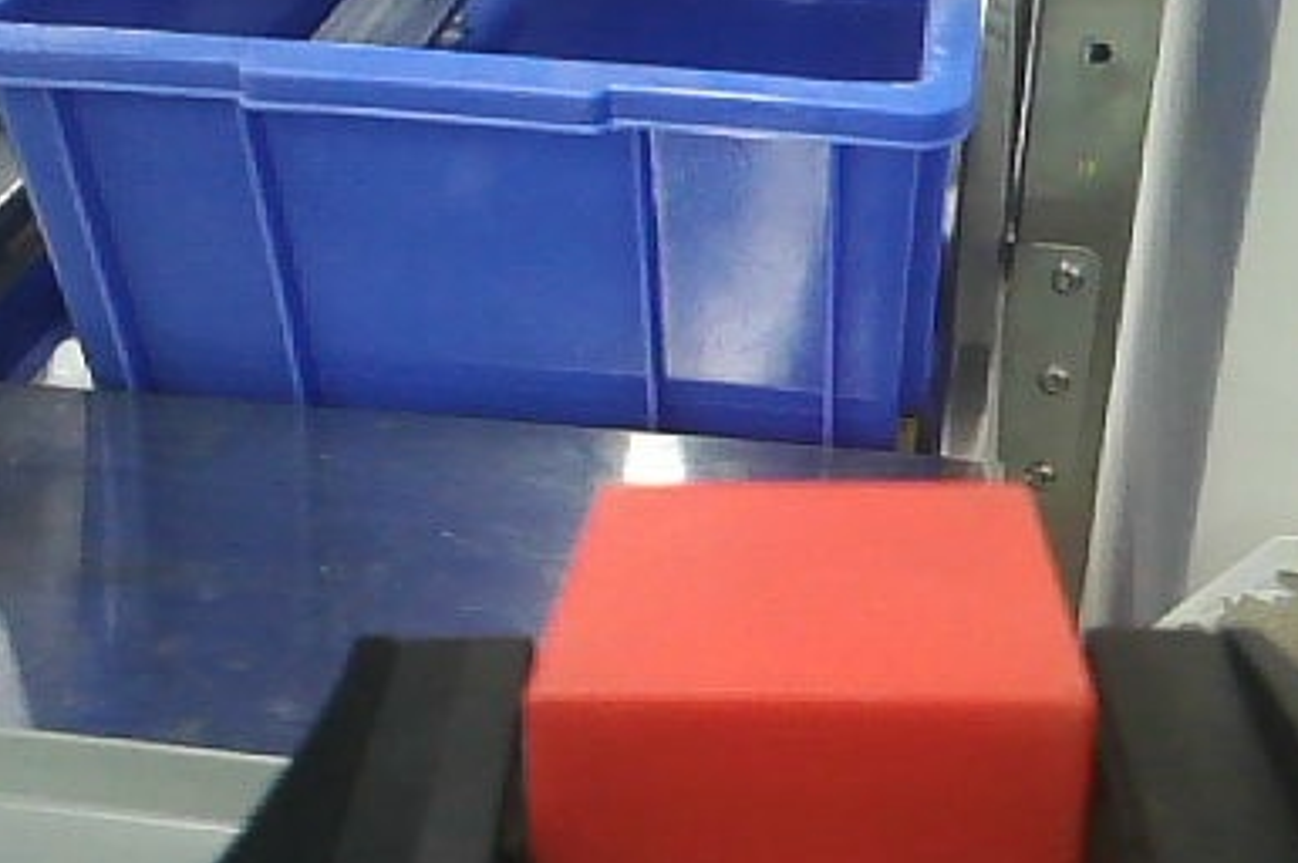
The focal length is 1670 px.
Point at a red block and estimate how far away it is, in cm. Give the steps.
Position in the image: (810, 696)
Opposite edges: (531, 820), (1083, 820)
Size in pixels = 1083 - 531 = 552 px
Actual size: about 3.1 cm
Distance = focal length * actual size / size in pixels = 1670 * 3.1 / 552 = 9.4 cm
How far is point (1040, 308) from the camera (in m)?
0.714
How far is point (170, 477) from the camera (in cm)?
56.8
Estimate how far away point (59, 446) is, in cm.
58.1
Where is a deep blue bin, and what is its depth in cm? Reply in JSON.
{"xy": [659, 200], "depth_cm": 56.5}
